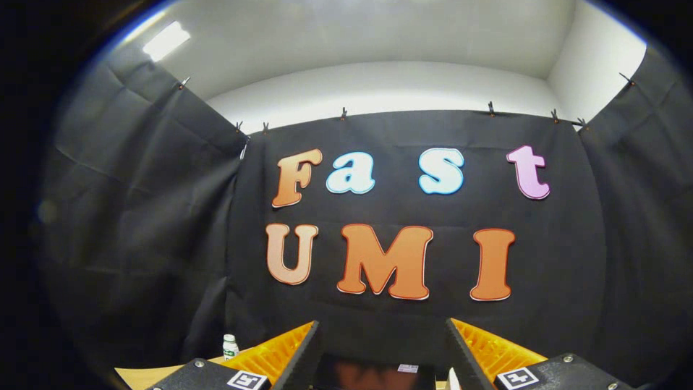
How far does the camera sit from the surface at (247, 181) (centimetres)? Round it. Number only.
123
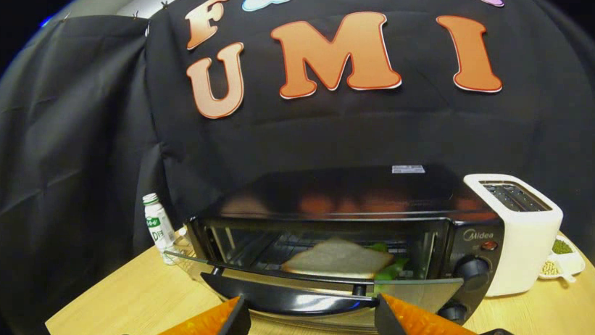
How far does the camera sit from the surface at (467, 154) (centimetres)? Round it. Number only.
49
